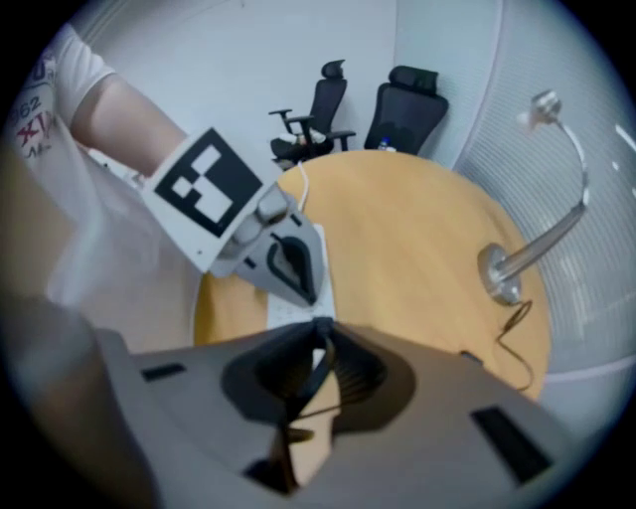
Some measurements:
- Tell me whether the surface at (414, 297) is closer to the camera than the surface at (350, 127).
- Yes
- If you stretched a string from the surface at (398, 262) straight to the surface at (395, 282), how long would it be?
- 4.2 centimeters
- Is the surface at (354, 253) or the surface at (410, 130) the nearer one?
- The surface at (354, 253)
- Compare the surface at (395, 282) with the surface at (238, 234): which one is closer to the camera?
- The surface at (238, 234)
